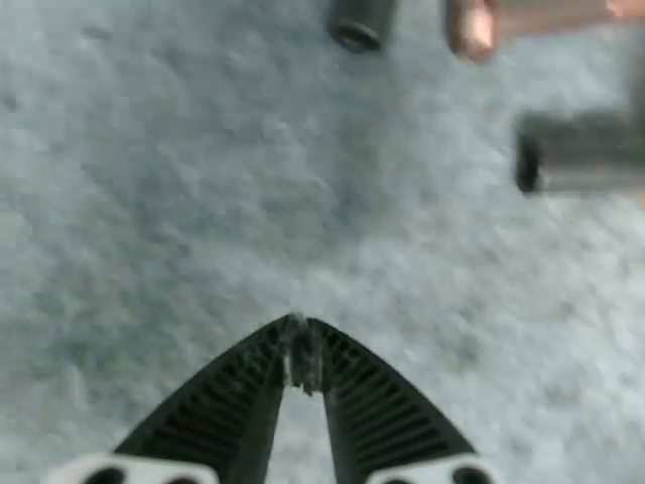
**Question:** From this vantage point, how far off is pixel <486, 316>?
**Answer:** 14.7 centimeters

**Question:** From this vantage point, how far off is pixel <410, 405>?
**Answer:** 9.3 centimeters

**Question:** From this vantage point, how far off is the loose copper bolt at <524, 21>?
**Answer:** 13.2 centimeters

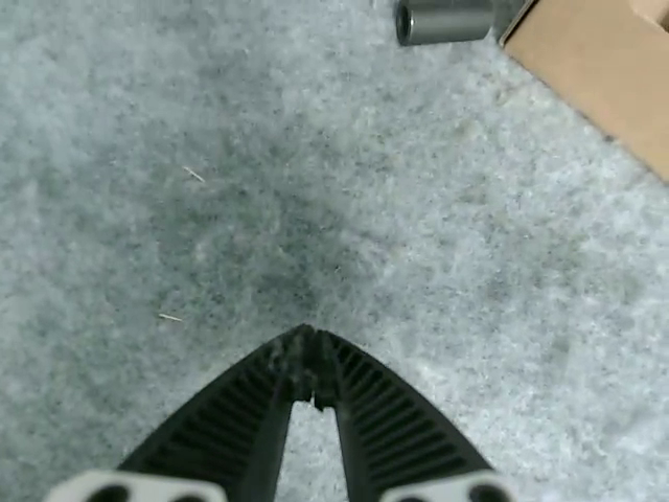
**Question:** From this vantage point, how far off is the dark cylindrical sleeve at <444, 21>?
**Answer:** 18.2 centimeters

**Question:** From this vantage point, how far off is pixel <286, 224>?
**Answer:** 16.4 centimeters

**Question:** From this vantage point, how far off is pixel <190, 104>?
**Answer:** 17.1 centimeters

